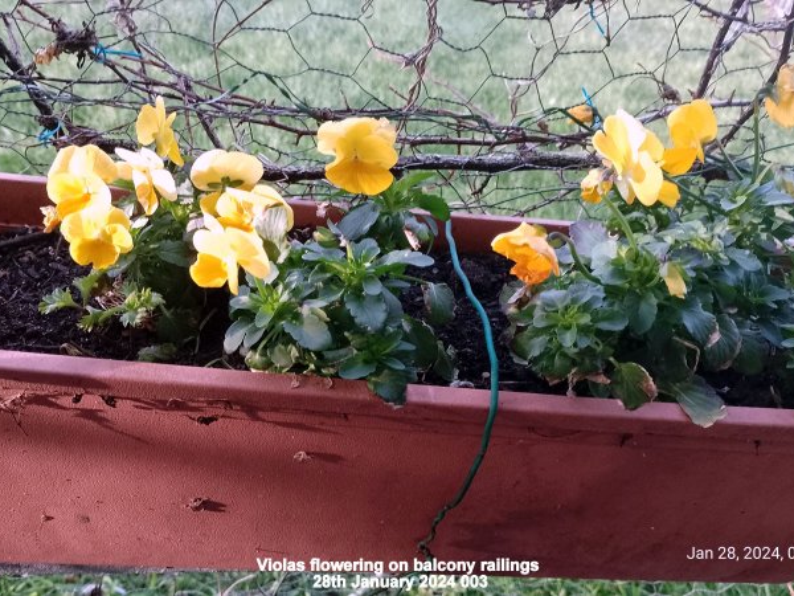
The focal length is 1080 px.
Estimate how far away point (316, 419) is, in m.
0.600
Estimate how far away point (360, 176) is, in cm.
61.6
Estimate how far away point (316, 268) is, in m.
0.618
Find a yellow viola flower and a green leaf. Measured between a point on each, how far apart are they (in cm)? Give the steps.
Yellow viola flower: pixel (634, 160), depth ≈ 59.0 cm
Green leaf: pixel (696, 400), depth ≈ 60.2 cm
Difference across the image ≈ 13.8 cm
Depth difference = 60.2 - 59.0 = 1.2 cm
Distance = √(difference across the image² + depth difference²) = √(13.8² + 1.2²) = 13.9 cm
